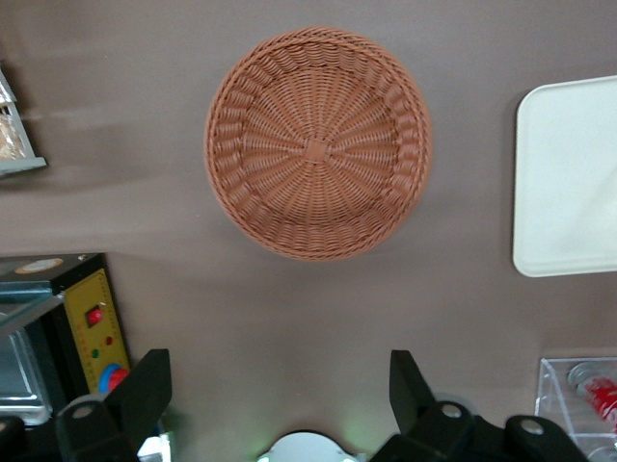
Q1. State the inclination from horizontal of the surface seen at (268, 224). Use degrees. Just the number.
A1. 56

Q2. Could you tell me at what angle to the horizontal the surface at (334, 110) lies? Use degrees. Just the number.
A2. 4

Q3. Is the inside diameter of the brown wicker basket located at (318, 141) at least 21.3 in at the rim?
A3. no

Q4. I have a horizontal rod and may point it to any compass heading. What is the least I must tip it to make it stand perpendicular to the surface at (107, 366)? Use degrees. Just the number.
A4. 1

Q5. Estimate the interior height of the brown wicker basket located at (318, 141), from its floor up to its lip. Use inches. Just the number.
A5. 1.8

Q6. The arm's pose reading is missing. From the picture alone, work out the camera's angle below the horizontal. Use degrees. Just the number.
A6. 73

